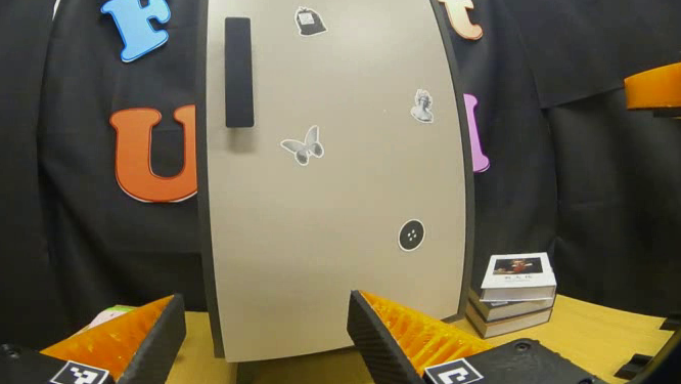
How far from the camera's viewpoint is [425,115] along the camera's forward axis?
0.43 meters

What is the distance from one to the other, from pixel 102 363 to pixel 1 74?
1005 mm

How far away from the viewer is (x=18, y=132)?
0.56 meters

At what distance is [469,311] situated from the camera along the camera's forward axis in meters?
0.64

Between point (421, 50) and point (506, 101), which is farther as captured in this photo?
point (506, 101)

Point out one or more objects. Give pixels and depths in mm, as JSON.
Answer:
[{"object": "tall beige cabinet", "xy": [337, 140], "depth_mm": 376}, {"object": "black handle", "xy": [238, 72], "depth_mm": 321}]

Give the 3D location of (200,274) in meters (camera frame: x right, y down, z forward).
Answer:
(-0.365, 0.267, 0.808)

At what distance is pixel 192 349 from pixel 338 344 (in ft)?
1.35

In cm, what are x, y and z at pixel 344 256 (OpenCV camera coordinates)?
(0.6, 8.7, 38.4)

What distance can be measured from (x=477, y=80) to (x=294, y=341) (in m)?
1.00

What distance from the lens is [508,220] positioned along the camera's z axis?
98.8 cm

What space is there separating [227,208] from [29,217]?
788 mm

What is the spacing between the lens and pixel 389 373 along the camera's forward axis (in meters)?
0.10

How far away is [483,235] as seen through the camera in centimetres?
98.4

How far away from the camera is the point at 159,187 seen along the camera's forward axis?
2.540 feet

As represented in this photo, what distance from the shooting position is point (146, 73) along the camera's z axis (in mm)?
778

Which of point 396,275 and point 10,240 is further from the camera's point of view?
point 10,240
